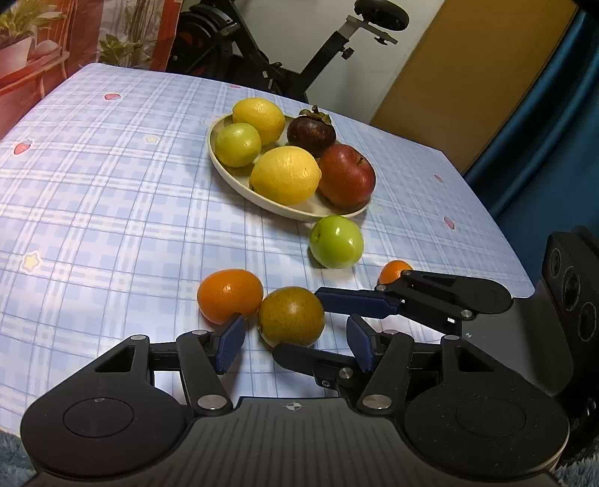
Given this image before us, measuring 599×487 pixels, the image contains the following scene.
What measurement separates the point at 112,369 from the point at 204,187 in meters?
0.191

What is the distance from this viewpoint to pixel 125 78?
319 mm

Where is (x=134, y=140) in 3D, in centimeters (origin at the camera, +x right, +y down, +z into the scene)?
(-17.1, -12.4, 23.8)

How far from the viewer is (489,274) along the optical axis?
35.5 cm

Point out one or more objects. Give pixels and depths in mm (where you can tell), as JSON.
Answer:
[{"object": "exercise bike", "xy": [262, 56], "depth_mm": 877}, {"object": "small orange", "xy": [393, 272]}, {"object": "green apple", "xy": [337, 242], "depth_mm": 208}, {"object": "blue checked cloth", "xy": [112, 195], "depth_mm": 188}, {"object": "red apple", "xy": [346, 176], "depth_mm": 254}, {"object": "cream plate", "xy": [225, 165]}]

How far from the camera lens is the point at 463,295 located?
0.152 m

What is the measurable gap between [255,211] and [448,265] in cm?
24.1

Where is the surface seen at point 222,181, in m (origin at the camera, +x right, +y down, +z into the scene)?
(-0.071, -0.072, 0.248)

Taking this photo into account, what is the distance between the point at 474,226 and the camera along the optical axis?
17.05 inches

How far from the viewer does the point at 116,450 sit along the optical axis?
39 mm

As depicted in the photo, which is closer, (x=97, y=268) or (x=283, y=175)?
(x=97, y=268)

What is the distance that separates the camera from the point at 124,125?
0.806 ft

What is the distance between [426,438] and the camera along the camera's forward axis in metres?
0.046

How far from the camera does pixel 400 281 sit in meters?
0.181

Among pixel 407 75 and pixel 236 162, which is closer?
pixel 236 162

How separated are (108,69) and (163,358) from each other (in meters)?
0.530

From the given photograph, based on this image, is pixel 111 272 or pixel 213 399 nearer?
pixel 213 399

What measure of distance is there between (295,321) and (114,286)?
116mm
